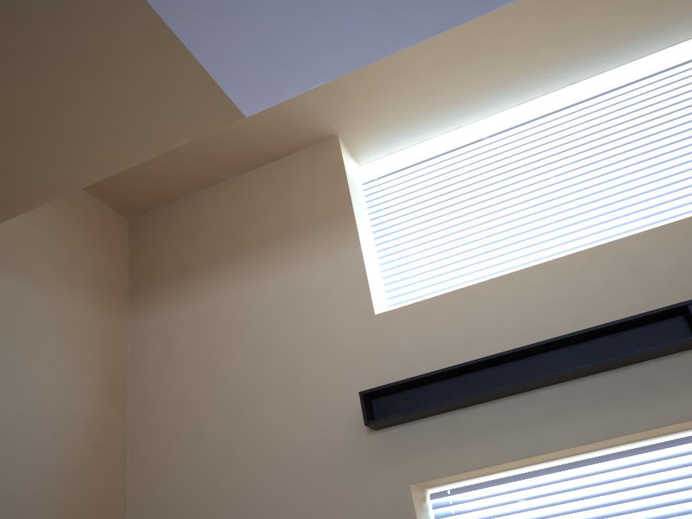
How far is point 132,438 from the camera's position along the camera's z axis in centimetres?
452

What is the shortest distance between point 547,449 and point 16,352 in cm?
332

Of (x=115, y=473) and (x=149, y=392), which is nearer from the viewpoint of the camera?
(x=115, y=473)

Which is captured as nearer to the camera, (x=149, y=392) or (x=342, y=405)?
(x=342, y=405)

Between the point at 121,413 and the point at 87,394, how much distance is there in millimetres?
362

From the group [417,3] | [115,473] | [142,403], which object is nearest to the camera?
[417,3]

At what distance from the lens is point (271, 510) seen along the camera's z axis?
3.90 m

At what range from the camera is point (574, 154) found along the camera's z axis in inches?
175

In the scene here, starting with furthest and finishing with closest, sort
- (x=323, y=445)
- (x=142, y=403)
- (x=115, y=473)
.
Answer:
(x=142, y=403)
(x=115, y=473)
(x=323, y=445)

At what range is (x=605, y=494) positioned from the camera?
353 centimetres

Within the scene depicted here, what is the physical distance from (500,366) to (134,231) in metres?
3.44

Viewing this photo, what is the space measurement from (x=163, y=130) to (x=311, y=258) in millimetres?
1810

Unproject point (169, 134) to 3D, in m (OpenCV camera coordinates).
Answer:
(-0.88, -0.70, 2.98)

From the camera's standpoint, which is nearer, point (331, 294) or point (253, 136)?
point (331, 294)

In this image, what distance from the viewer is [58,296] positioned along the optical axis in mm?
4326

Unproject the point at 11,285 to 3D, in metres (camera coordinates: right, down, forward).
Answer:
(-2.21, 0.07, 3.95)

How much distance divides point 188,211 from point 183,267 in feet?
1.75

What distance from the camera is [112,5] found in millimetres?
2311

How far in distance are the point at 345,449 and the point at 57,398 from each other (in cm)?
196

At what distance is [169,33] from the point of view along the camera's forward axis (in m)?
2.47

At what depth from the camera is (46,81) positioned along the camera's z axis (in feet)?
8.44

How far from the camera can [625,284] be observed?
3.61 meters

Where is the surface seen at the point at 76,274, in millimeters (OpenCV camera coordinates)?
(-2058, -10, 4579)
